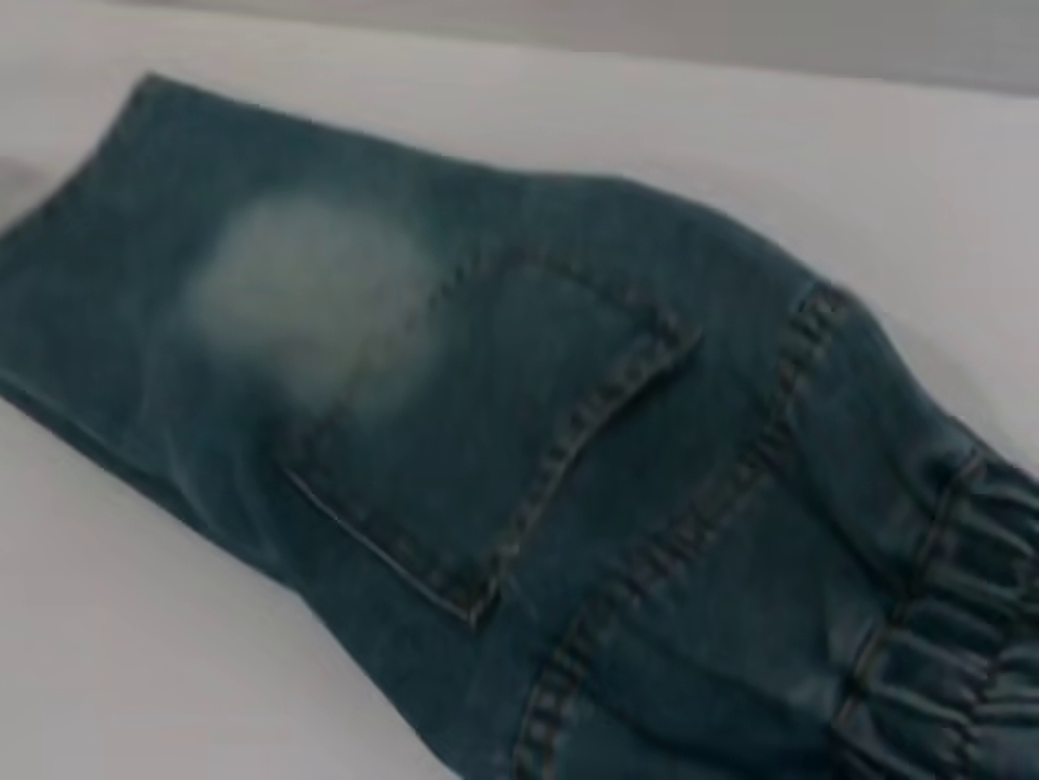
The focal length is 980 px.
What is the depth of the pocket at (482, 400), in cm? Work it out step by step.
Real size ≈ 12.3 cm
Edge pixels: (368, 548), (585, 268)
Apparent size = √((585 - 368)² + (548 - 268)²) = 354 px
Depth = focal length · real size / apparent size = 980 · 12.3 / 354 = 34.1 cm
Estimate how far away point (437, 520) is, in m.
0.32
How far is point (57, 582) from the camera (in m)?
0.38
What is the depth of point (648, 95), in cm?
40.5
